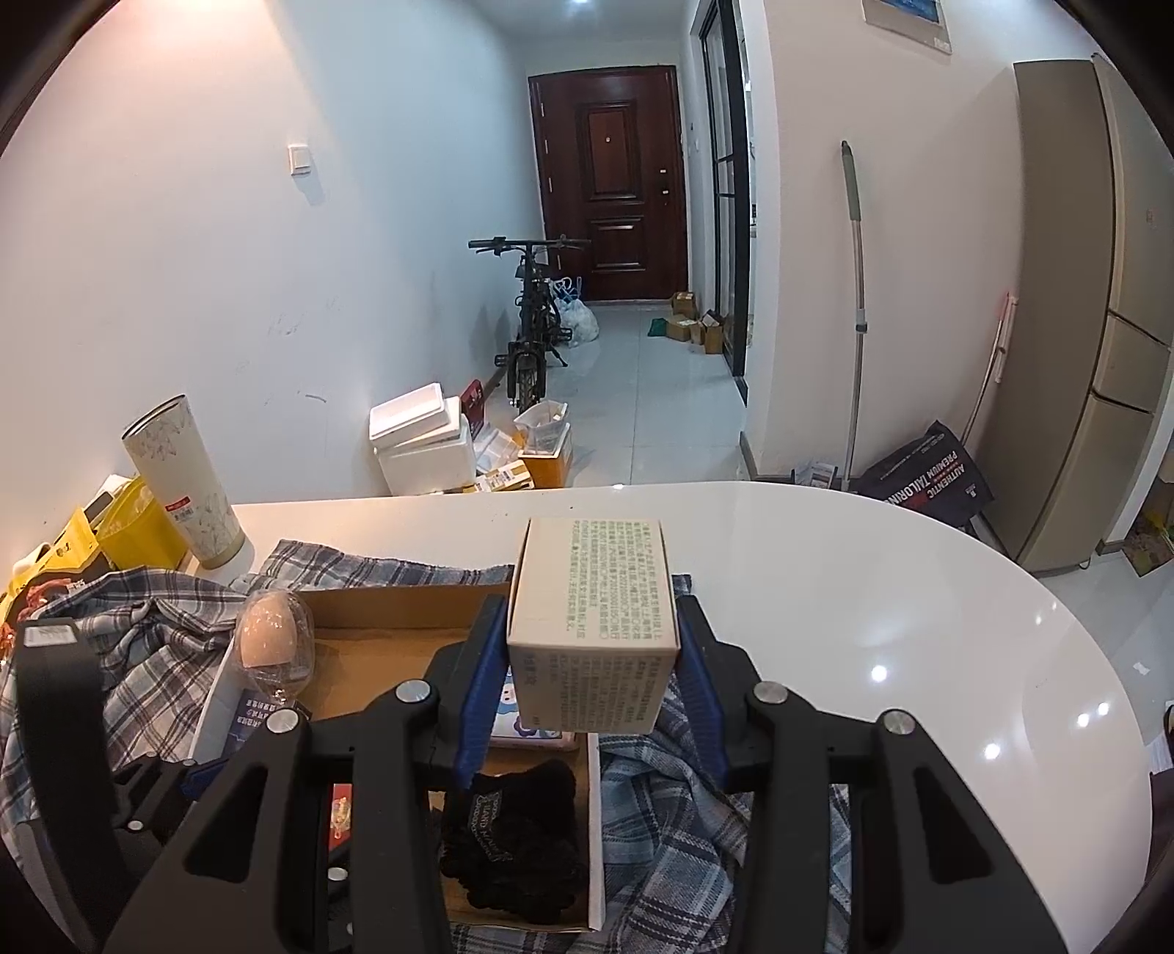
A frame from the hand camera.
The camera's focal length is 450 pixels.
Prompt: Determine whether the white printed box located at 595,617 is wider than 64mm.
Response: no

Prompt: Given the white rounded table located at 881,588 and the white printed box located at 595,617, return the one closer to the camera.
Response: white printed box

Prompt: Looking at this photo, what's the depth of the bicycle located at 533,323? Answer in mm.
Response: 2248

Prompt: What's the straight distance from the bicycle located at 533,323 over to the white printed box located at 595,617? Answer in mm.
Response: 2340

